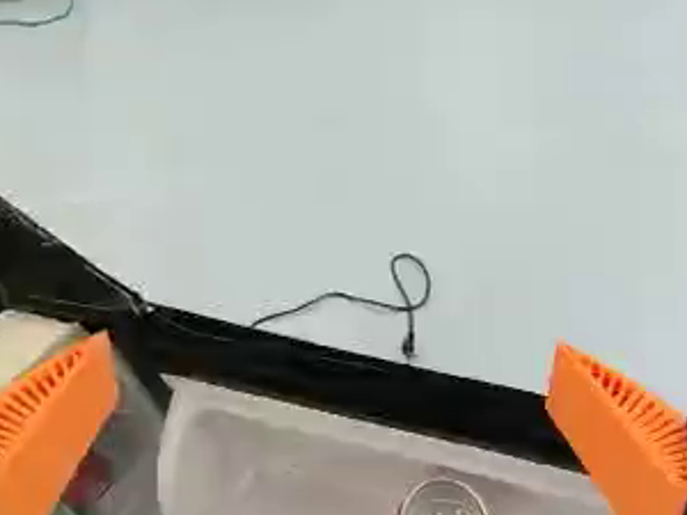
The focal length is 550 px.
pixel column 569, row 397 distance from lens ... 18 cm
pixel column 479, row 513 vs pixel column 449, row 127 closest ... pixel column 479, row 513
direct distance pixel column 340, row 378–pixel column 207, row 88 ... 182 cm
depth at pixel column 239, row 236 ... 149 cm
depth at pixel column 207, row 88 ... 194 cm
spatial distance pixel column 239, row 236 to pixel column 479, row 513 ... 122 cm
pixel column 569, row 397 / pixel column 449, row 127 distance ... 165 cm
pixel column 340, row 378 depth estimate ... 33 cm
